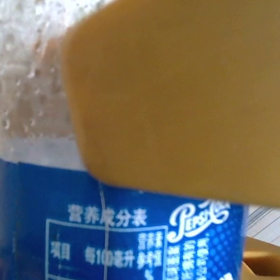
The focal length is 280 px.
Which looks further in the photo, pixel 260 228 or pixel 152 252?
pixel 260 228

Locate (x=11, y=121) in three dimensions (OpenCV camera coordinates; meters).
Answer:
(-0.025, -0.004, 0.051)

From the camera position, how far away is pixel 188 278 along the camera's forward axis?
1.93 inches

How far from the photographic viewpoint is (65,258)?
0.151ft

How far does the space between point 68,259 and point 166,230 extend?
17 millimetres

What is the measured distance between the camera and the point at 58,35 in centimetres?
5.1

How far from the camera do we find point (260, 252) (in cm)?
7.1

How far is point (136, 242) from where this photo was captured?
0.153 ft

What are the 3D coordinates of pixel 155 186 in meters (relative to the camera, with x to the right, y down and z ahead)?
(0.002, 0.007, 0.043)

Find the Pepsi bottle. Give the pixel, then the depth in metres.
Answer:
[113,240], 0.046 metres

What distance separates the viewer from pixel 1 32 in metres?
0.055

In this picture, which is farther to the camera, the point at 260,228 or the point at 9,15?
the point at 260,228

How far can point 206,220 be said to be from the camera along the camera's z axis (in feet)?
0.167

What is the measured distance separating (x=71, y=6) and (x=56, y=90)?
0.055ft

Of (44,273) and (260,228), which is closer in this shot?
(44,273)

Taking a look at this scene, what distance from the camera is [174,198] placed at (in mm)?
48
